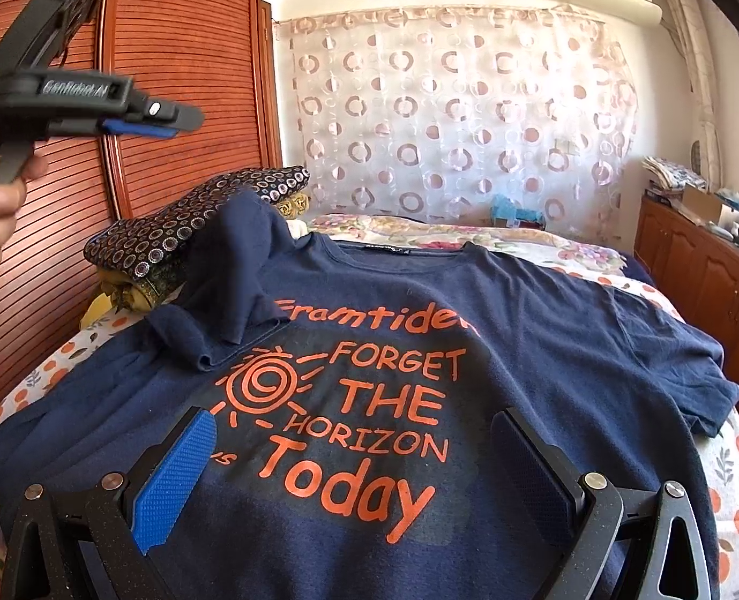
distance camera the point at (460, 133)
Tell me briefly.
Depth: 178 centimeters.

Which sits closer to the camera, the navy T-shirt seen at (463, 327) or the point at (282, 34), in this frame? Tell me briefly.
The navy T-shirt seen at (463, 327) is nearer the lens.

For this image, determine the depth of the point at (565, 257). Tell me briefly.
Approximately 108 centimeters.

